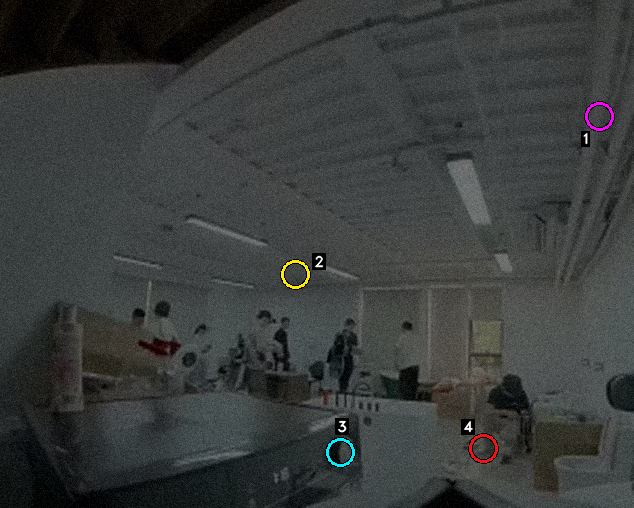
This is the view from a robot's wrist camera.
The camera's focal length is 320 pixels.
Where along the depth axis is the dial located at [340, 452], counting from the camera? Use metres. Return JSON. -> {"estimate_m": 0.60}
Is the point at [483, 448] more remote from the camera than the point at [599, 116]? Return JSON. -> {"estimate": true}
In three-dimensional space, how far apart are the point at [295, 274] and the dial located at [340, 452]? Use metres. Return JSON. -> {"estimate_m": 4.73}
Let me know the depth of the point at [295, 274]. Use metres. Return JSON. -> {"estimate_m": 5.31}
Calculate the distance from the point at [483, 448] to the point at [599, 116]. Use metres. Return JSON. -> {"estimate_m": 3.50}
